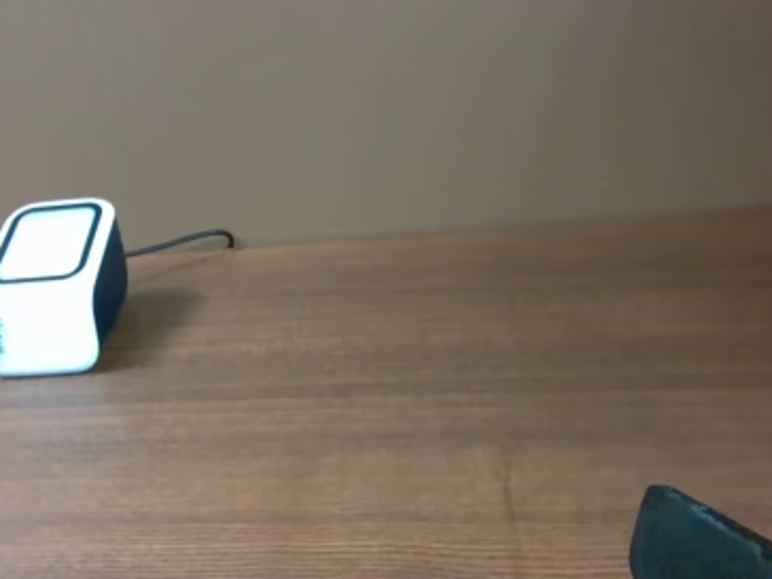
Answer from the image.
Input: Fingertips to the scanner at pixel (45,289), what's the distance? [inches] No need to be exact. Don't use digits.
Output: sixteen inches
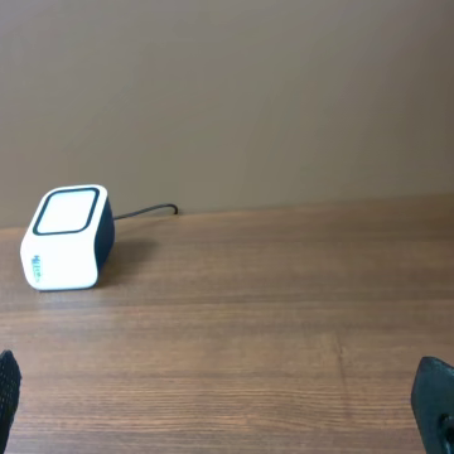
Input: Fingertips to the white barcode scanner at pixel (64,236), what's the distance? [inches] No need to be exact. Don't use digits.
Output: sixteen inches
